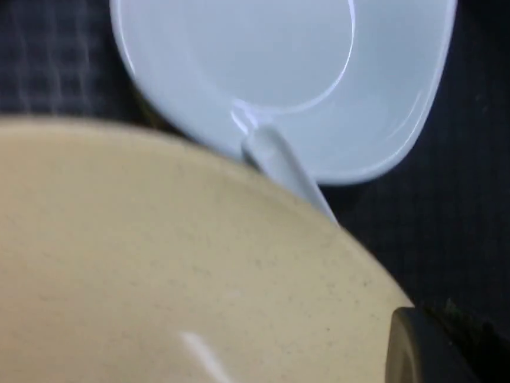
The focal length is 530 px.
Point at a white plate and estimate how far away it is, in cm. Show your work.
Pixel: (309, 64)
Endpoints: (139, 89), (435, 89)
Apparent size = 435 - 139 = 296 px
Physical size ≈ 11.7 cm
Distance from the camera = focal length * physical size / apparent size = 530 * 11.7 / 296 = 20.9 cm
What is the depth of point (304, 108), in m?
0.23
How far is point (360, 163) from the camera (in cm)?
20.7
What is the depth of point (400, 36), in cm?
22.5
